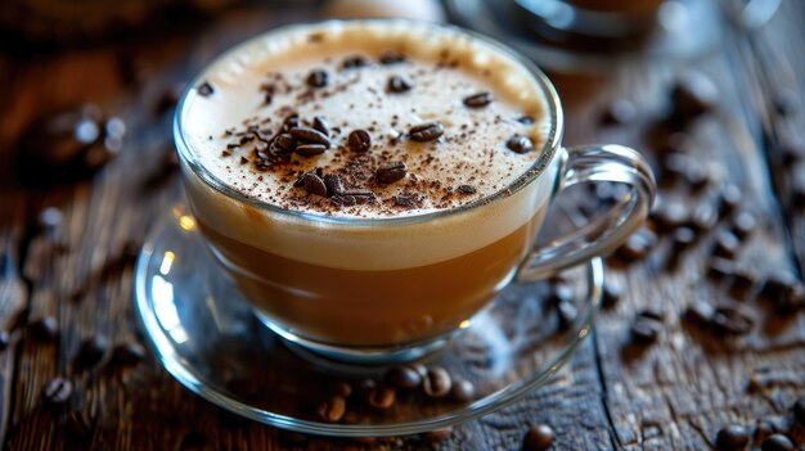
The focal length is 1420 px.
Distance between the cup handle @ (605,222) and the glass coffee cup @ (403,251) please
Somewhere around 71 millimeters.
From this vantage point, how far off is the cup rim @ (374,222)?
Around 317 millimeters.
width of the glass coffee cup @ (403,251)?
108 millimeters, roughly.
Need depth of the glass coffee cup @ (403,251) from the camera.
323 millimeters or so.
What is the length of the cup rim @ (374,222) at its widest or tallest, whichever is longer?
Roughly 93 millimeters.
